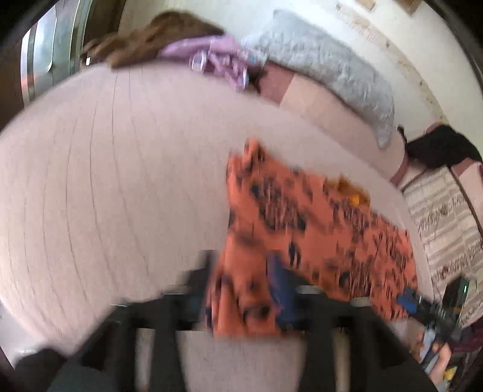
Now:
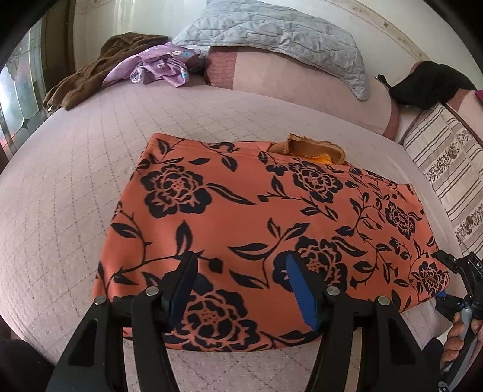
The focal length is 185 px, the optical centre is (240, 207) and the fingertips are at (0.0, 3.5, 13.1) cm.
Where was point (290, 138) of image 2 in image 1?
[340, 178]
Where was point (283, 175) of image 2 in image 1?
[338, 209]
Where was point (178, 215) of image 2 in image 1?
[287, 232]
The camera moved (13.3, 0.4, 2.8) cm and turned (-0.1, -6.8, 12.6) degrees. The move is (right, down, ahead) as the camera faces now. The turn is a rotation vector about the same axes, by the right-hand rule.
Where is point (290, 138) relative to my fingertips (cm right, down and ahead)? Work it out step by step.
Match in image 1: (340, 178)
Lens distortion: too large to triangulate
Depth by eye: about 26.1 cm
Right of the camera: about 7.7 cm
Down from the camera: about -10.5 cm
From the fingertips = (right, down, depth) - fingertips = (7.7, -10.5, 26.1) - (0.0, 3.5, 13.1) = (7.7, -14.0, 13.0) cm
Would closing now pinch that exact spot? no
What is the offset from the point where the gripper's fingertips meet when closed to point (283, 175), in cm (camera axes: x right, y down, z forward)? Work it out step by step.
Match in image 1: (338, 209)
Lens distortion: too large to triangulate
Depth by eye: about 21.7 cm
Right of the camera: about 5.3 cm
Down from the camera: about -3.9 cm
From the fingertips = (right, down, depth) - fingertips = (5.3, -3.9, 21.7) - (0.0, 3.5, 13.1) = (5.3, -7.4, 8.6) cm
Would closing now pinch that exact spot? no
